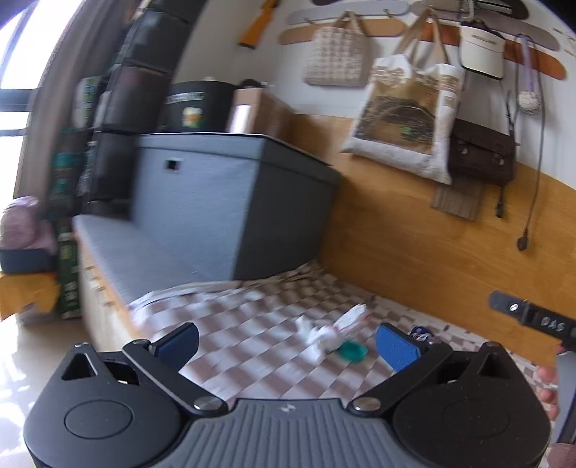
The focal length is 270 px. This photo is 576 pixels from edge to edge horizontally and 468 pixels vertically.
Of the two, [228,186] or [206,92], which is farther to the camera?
[206,92]

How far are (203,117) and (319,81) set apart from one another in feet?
1.404

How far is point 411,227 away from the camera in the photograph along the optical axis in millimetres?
702

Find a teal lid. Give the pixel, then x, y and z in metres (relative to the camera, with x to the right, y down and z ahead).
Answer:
(353, 351), at (0.124, 0.169, 0.480)

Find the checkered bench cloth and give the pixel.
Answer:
(245, 338)

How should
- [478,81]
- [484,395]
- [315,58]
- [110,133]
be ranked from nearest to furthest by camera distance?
[484,395] < [478,81] < [315,58] < [110,133]

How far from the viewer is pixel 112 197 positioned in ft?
3.091

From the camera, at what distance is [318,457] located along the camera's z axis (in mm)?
44

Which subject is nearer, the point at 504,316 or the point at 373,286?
the point at 504,316

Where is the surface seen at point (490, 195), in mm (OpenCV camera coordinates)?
(544, -181, 555)

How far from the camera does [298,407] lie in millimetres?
60

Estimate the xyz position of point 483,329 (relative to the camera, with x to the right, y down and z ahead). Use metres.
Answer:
(0.550, 0.189, 0.592)

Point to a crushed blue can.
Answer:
(419, 333)

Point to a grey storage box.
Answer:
(223, 205)

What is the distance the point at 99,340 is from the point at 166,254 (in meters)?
0.497

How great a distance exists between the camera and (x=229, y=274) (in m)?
0.604

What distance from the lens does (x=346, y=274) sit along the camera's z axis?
2.736 feet

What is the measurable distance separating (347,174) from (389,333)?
2.487ft

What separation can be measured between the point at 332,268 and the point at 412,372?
79.4 cm

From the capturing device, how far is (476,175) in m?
0.531

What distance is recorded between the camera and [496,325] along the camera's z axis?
56.7cm
